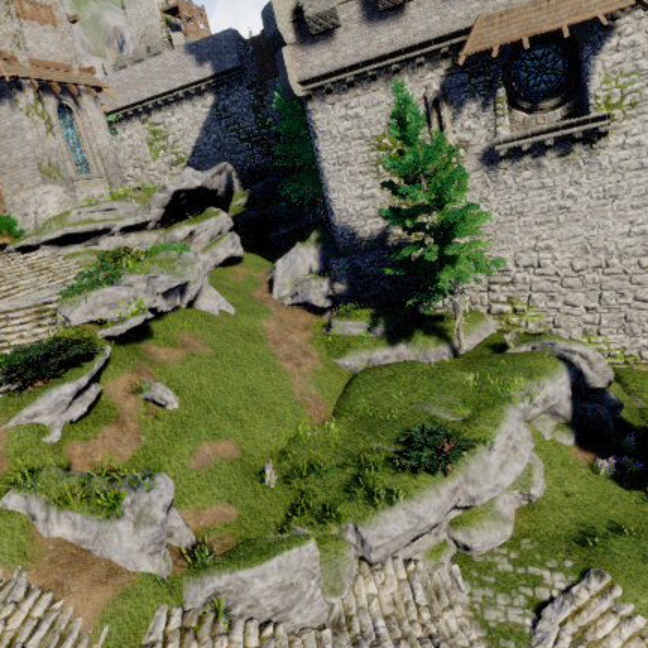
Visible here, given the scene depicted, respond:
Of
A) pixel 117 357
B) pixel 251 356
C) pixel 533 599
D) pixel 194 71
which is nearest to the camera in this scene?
pixel 533 599

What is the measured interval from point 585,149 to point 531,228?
142 inches

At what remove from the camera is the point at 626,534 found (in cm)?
1408

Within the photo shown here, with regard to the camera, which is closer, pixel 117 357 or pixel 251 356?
pixel 117 357

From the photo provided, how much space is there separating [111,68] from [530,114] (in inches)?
2181

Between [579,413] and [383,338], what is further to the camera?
[383,338]

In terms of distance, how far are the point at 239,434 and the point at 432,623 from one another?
24.3ft

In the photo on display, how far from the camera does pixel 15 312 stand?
50.6 ft

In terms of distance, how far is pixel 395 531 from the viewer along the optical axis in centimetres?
1311

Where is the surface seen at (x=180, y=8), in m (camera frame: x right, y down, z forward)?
(-17.48, -38.36, 55.70)

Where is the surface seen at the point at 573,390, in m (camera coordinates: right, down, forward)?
(8.94, 2.35, 17.84)

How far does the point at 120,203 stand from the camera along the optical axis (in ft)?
81.6

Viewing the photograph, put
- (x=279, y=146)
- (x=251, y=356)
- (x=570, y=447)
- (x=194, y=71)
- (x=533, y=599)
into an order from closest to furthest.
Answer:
(x=533, y=599) < (x=570, y=447) < (x=251, y=356) < (x=279, y=146) < (x=194, y=71)

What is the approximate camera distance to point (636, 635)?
1228 centimetres

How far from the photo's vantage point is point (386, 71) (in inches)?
794

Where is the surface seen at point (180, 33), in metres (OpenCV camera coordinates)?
(-16.66, -33.61, 53.21)

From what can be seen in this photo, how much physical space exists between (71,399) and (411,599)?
34.0ft

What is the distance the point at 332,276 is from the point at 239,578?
14872 mm

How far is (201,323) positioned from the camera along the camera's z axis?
65.1 feet

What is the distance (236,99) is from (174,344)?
2484 centimetres

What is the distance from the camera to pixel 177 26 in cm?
5999

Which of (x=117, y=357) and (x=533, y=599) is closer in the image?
(x=533, y=599)

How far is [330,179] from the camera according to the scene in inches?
884
